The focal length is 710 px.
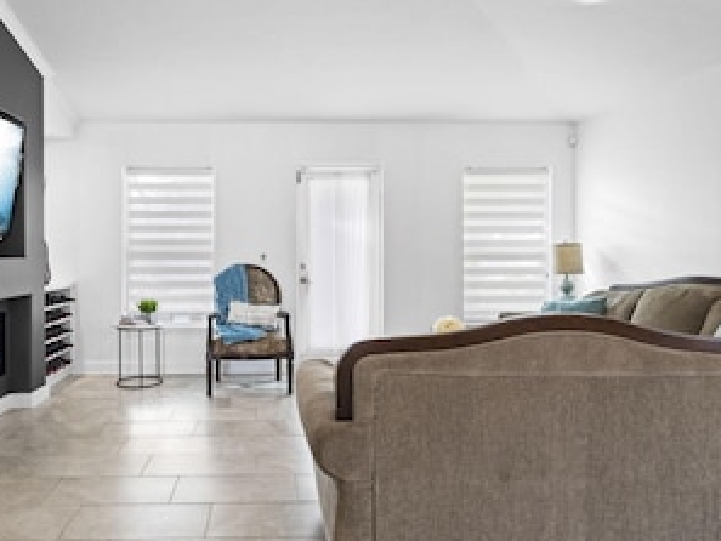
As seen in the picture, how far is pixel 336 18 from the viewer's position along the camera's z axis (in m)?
4.87

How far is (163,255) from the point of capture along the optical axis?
682 cm

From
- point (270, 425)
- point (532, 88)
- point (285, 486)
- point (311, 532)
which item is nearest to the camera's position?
point (311, 532)

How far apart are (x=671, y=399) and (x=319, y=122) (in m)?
5.17

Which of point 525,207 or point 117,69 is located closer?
point 117,69

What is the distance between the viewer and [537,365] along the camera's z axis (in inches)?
90.9

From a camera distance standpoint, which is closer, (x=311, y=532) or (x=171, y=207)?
(x=311, y=532)

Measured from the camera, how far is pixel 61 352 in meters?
6.39

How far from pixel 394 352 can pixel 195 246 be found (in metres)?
4.95

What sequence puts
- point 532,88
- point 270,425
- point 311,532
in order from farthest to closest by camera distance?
point 532,88 → point 270,425 → point 311,532

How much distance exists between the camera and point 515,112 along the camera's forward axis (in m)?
6.93

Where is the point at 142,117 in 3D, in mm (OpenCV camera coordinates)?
(-2135, -1489, 6622)

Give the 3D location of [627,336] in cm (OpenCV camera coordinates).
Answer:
(81, 20, 235)

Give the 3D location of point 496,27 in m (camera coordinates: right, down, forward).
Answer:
(0.92, -1.71, 5.07)

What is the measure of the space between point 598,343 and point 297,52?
3.80m

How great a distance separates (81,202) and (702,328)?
17.4 ft

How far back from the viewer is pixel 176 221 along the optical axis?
6828 millimetres

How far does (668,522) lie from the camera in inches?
94.7

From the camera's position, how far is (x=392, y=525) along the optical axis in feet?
7.57

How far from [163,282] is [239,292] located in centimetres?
93

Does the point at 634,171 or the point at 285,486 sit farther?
the point at 634,171

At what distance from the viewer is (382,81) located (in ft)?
19.6

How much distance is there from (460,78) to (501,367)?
13.7 ft
